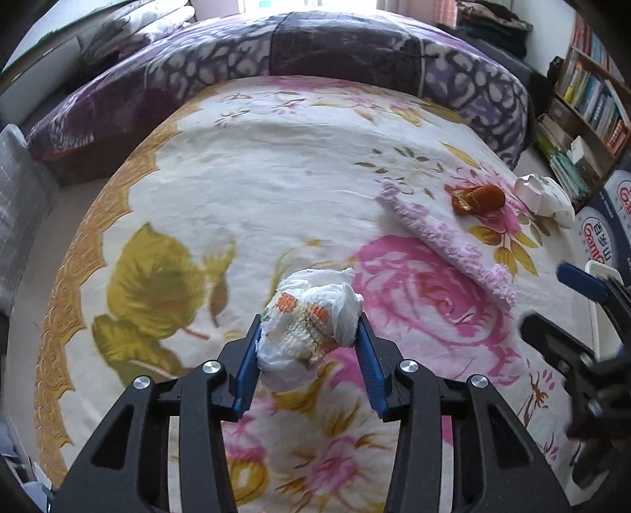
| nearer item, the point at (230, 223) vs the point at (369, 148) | the point at (230, 223) |
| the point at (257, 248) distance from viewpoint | 16.9 cm |
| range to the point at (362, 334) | 9.3 cm |
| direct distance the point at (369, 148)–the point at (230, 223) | 14.6 cm |
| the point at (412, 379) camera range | 6.5 cm |
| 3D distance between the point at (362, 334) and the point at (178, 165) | 24.1 cm |
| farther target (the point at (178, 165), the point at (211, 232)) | the point at (178, 165) |
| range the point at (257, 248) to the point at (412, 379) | 13.3 cm |
